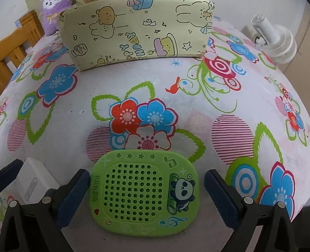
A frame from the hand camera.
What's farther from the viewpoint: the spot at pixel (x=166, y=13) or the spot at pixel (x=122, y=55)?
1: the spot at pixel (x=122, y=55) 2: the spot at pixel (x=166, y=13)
1
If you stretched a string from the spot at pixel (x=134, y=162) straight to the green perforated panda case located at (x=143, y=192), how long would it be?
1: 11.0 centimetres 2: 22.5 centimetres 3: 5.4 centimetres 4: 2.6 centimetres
4
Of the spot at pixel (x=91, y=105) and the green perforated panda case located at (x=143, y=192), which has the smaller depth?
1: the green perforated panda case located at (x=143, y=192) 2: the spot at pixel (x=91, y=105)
1
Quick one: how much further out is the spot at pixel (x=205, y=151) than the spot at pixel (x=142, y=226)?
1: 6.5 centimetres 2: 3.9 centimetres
2
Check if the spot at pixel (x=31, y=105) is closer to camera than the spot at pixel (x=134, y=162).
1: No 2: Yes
1
